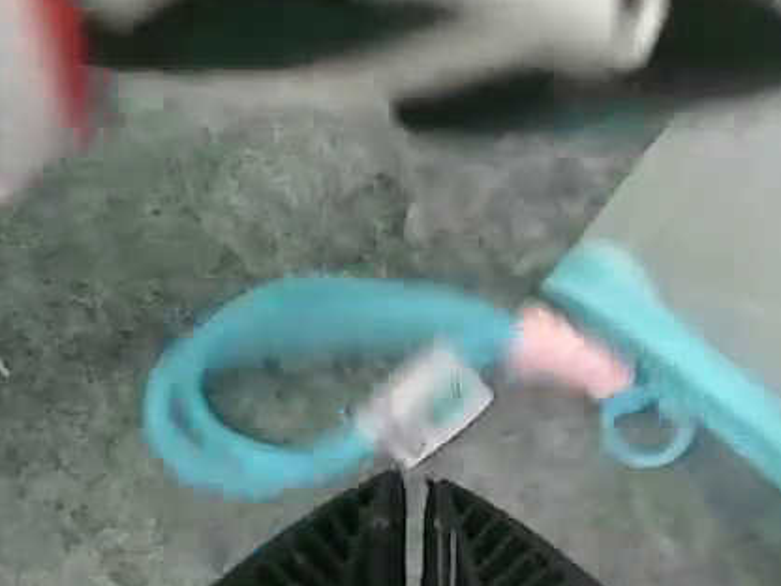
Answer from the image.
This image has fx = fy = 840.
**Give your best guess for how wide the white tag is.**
around 3.0 cm

